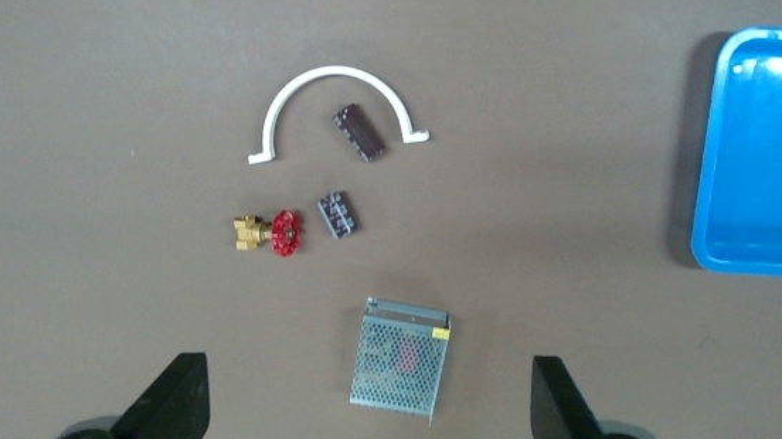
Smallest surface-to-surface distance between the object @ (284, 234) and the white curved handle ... 5.6 centimeters
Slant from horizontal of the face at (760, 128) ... 0°
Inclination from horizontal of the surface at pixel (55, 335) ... 0°
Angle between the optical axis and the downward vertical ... 14°
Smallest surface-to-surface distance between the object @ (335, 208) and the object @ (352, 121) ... 4.8 centimeters
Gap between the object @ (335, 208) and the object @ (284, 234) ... 2.7 centimeters
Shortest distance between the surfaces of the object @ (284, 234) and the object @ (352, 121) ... 9.9 centimeters
